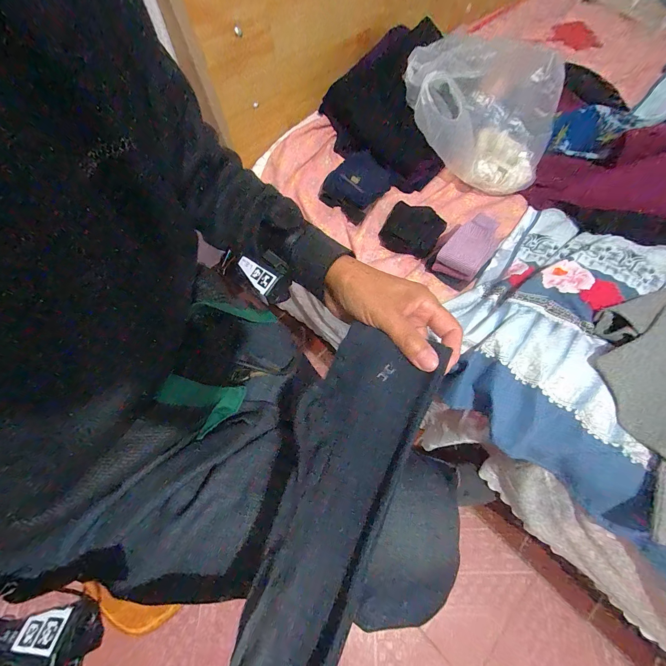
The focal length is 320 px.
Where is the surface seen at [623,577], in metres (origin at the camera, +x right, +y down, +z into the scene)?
(0.550, 0.461, 0.598)

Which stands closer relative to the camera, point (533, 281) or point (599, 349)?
point (599, 349)

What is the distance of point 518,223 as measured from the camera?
0.700 m

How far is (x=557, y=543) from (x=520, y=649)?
316mm

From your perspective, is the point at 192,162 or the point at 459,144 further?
the point at 459,144

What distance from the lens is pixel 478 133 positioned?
0.676m

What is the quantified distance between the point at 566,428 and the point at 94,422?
65.0cm

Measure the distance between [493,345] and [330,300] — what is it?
0.367 metres

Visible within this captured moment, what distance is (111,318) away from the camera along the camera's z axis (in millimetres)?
334

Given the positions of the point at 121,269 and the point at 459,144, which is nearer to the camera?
the point at 121,269

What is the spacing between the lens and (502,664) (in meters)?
0.734

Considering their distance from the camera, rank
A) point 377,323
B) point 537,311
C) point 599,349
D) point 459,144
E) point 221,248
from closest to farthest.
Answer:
point 377,323 < point 221,248 < point 599,349 < point 537,311 < point 459,144

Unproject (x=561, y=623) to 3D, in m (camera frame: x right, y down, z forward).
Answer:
(0.550, 0.699, 0.762)

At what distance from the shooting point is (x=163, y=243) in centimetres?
34.1

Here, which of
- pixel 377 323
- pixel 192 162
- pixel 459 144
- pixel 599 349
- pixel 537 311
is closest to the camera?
pixel 377 323

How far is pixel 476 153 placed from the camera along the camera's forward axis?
27.19 inches

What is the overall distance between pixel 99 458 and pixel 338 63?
0.788 m

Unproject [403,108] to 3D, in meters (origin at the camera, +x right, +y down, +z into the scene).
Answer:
(0.146, -0.464, 0.654)

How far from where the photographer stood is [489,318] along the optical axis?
58.2 cm

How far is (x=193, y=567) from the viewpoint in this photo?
30.3 cm

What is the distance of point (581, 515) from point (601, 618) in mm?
465

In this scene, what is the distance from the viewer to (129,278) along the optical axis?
1.104 ft

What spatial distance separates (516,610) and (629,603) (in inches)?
9.77
